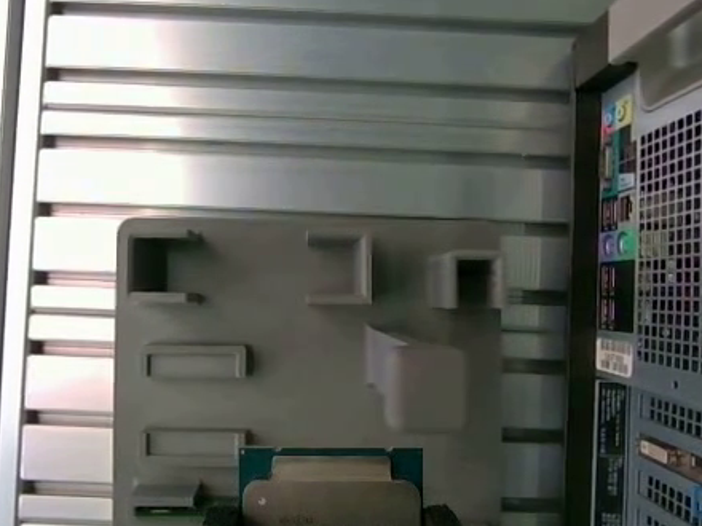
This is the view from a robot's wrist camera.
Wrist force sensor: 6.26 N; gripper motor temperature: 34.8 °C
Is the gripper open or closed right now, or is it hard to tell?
It's hard to tell, because the fingers are barely visible at the bottom edge.

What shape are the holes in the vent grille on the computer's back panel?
Small squares

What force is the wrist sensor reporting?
The wrist force sensor reads 6.26 N.

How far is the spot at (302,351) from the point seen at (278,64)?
17 centimetres.

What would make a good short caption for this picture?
Fixture tray beside a desktop computer

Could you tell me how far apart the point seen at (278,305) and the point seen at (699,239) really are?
21 centimetres.

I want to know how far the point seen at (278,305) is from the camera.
35 centimetres.

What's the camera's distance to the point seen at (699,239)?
27 centimetres.

